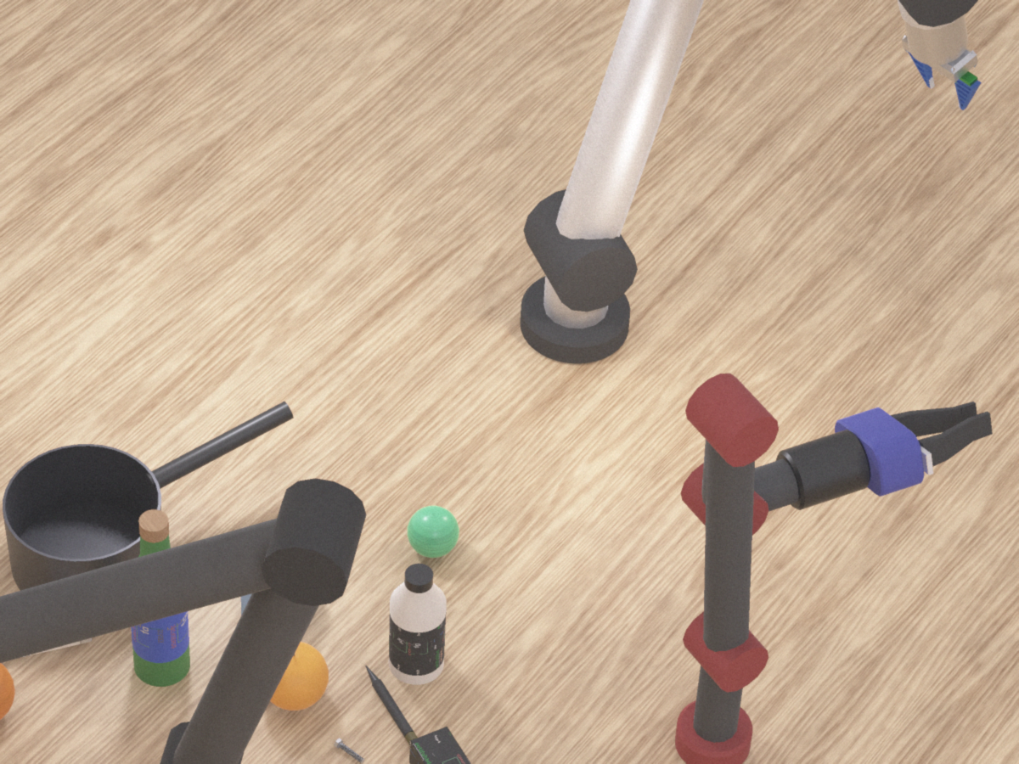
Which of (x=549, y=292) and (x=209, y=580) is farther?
(x=549, y=292)

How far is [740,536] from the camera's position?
3.147 m

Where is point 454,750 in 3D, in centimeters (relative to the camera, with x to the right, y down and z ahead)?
(-5.6, 38.0, 336.5)

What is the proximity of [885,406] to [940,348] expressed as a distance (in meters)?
0.122

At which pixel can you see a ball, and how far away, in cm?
(433, 531), 355.8 cm

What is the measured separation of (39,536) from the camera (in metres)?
3.591

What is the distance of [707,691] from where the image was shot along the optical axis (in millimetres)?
3339

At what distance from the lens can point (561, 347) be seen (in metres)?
3.795

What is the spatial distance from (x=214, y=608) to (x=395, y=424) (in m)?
0.338

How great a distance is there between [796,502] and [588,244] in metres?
0.568

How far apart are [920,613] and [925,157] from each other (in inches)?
29.56

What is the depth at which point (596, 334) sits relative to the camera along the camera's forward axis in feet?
12.474

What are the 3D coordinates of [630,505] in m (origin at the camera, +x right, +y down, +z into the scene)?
(0.136, 0.139, 3.664)

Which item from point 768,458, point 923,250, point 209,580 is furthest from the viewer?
point 923,250

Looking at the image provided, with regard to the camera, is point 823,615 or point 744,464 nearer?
point 744,464

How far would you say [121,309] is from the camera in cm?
384.9

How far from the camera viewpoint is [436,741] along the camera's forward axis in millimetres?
3373

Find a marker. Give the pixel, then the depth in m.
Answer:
(391, 707), 3.436 m

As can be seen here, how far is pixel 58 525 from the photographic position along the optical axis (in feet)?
11.823
